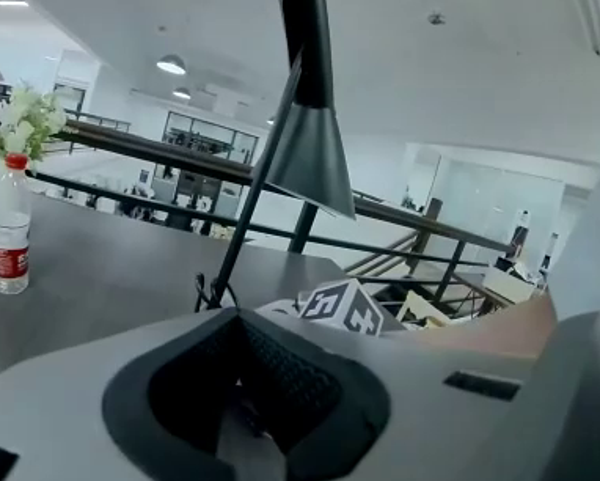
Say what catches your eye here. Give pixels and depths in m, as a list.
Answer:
- lamp [305,99]: 0.211 m

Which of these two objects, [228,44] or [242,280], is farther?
[228,44]

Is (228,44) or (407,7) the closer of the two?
(407,7)

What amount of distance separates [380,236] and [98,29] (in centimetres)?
548.1

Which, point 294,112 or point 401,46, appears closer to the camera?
point 294,112

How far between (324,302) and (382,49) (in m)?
4.234

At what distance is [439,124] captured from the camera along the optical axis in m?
3.150

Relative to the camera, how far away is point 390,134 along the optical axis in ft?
12.666

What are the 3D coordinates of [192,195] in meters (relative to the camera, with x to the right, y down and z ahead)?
(-3.238, -1.297, 6.547)

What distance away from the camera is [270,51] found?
349.2cm

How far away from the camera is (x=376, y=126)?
406.3 cm

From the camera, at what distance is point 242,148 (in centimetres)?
644.0

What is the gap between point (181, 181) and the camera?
248.23 inches

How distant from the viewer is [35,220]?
364 millimetres

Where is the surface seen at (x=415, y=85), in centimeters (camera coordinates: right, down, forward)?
(202.4, -237.7, 329.6)

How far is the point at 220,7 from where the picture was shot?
2296mm

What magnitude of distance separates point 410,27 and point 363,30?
66.8 cm

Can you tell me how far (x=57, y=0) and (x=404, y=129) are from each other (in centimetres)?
533.1
